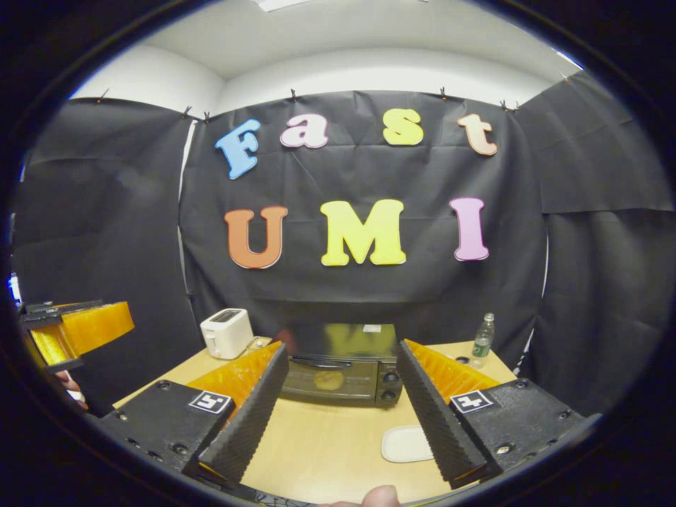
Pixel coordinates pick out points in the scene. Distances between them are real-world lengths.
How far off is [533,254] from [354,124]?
1.109 meters

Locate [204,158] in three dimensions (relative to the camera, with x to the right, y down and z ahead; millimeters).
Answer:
(-698, -567, 924)

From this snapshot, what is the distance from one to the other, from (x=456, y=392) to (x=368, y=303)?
0.870 meters

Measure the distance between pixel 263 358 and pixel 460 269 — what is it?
3.050 feet

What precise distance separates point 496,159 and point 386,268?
0.836 metres

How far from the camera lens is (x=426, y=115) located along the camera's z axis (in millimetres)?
864

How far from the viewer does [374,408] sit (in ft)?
1.499

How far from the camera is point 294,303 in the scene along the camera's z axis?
0.965m

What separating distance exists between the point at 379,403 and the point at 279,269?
737 millimetres

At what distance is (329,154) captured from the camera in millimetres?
937

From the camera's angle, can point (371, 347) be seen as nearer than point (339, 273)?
Yes

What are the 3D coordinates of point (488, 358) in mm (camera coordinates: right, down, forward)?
(528, 416, 572)

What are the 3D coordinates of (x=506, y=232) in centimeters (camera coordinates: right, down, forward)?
(77.1, -11.4, 81.3)

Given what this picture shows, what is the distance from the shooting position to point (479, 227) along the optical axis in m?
0.830

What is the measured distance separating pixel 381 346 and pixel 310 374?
0.193 m

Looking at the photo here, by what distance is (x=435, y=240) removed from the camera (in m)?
0.880

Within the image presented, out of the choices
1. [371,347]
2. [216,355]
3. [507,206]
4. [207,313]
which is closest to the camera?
[371,347]

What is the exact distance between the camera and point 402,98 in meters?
0.871

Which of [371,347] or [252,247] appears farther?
[252,247]

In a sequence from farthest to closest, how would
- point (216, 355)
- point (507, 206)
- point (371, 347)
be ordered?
point (507, 206)
point (216, 355)
point (371, 347)

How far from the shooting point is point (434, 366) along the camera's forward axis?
103mm

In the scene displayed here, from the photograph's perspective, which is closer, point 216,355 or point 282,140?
point 216,355

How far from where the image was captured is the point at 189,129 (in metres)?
0.860
